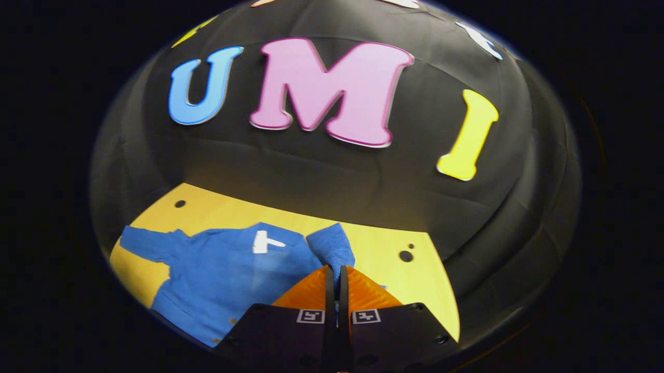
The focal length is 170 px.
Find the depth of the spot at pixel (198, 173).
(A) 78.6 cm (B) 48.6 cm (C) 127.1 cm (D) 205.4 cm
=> B
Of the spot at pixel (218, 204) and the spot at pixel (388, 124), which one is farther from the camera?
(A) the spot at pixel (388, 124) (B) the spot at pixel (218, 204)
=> B
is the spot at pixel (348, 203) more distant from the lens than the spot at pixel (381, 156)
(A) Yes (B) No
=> A
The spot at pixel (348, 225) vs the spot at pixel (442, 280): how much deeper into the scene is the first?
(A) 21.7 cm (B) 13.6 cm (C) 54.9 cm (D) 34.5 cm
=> A
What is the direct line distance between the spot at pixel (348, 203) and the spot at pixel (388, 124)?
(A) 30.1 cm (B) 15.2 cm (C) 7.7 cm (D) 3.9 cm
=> A
